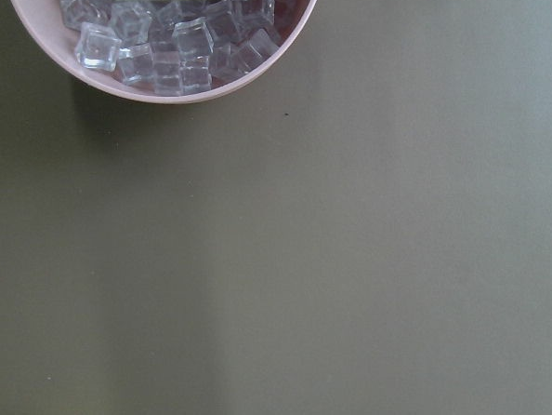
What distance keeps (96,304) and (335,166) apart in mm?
230

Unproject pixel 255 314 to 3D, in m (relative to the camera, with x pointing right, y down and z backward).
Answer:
(-0.018, 0.090, -0.363)

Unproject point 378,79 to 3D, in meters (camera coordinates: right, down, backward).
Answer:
(0.087, -0.108, -0.359)

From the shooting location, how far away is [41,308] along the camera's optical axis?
14.19 inches

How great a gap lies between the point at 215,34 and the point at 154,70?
0.163ft

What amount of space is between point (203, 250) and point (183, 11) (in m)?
0.183

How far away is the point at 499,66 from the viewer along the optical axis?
1.183 ft

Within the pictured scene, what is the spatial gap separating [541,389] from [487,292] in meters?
0.098

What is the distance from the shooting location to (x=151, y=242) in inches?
14.18

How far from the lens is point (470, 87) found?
14.20 inches

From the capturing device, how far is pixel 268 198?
36.1 cm

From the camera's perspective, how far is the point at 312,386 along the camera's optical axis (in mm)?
366

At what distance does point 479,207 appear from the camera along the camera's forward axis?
1.193ft

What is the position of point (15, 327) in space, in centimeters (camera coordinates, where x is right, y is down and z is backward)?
(-21.6, 10.0, -36.0)

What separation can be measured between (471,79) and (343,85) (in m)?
0.110

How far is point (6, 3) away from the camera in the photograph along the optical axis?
353 millimetres

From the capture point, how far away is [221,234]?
0.361 m

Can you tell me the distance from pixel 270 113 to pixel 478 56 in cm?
18.3
